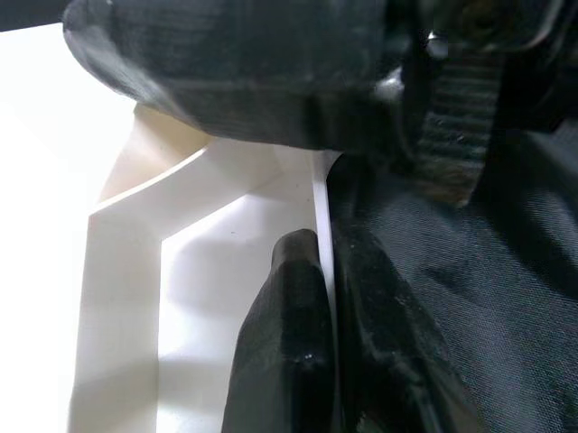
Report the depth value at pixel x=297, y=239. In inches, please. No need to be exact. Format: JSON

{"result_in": 3}

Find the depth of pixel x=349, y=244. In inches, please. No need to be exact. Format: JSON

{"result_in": 3}

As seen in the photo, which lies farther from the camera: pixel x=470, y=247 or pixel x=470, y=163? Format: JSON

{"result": "pixel x=470, y=247"}

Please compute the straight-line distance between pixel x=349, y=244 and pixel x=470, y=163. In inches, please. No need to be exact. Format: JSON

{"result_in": 1}

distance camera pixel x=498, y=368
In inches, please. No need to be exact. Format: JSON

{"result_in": 4}

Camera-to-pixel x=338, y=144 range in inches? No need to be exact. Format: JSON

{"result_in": 3}

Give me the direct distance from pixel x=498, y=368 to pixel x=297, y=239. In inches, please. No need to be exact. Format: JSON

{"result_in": 3}

